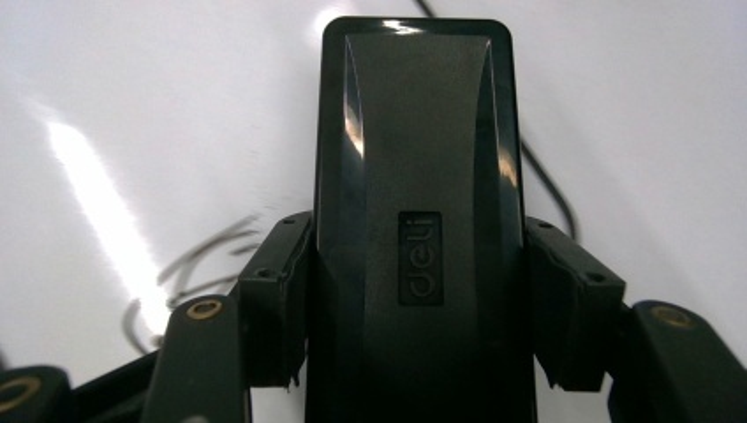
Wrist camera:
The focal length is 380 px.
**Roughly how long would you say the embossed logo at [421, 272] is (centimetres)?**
1.8

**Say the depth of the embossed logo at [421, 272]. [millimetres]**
76

